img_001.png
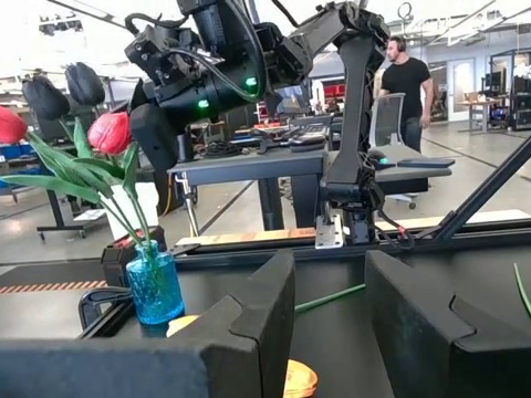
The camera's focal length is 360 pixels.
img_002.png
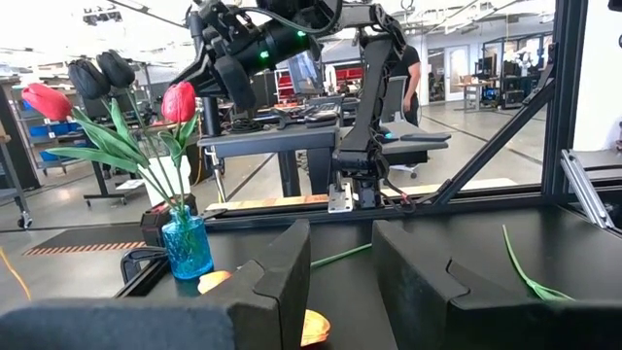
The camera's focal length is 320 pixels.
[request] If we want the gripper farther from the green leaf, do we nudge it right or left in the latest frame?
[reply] right
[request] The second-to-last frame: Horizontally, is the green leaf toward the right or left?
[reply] left
